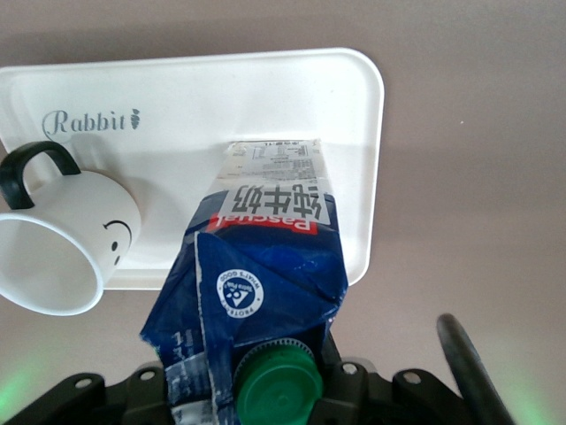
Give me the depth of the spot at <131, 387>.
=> It's 4.2 in away.
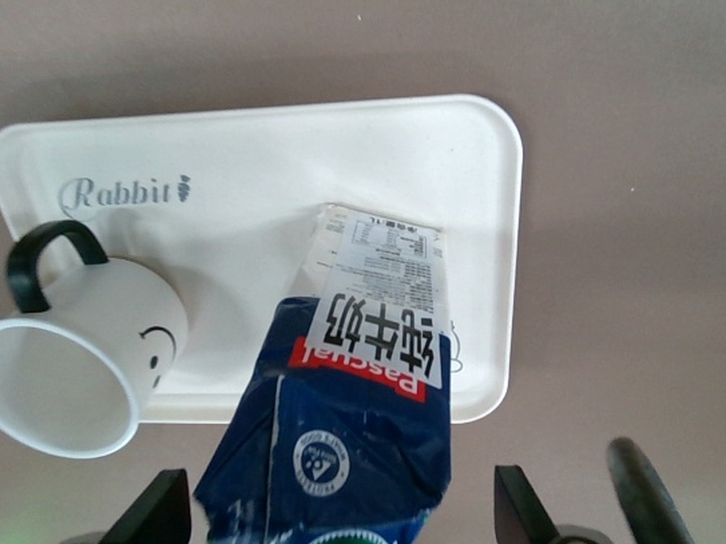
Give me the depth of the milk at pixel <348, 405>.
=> It's 6.3 in away.
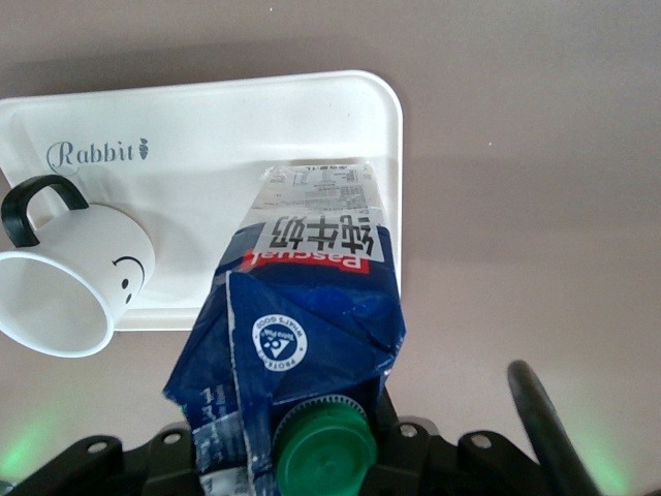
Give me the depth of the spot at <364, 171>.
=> It's 10.8 in away.
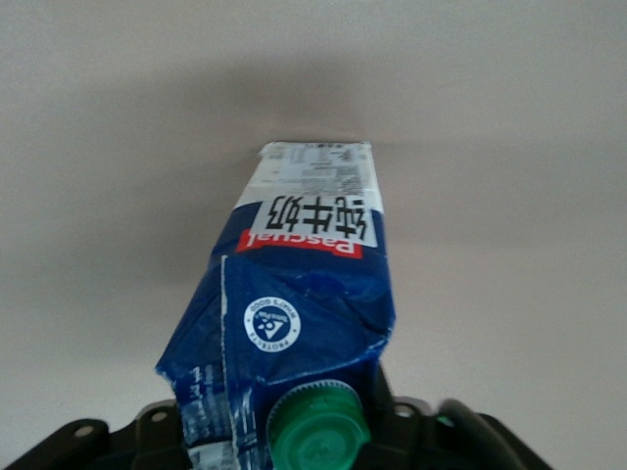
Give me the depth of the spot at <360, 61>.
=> It's 9.6 in away.
